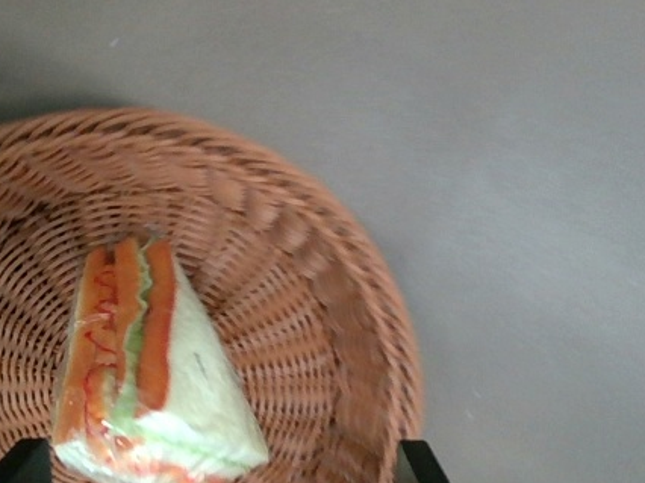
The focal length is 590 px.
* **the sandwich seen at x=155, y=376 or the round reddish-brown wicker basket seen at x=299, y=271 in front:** the sandwich
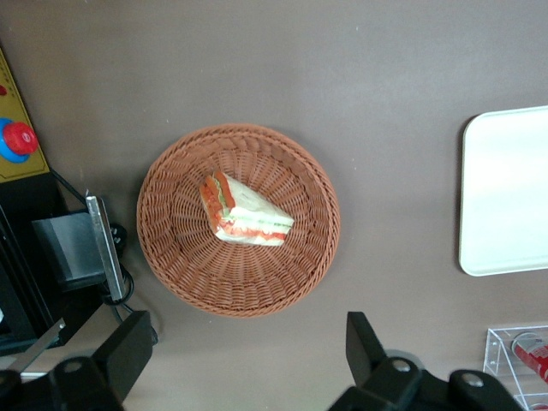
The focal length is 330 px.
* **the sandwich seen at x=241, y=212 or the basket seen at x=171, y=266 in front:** the sandwich
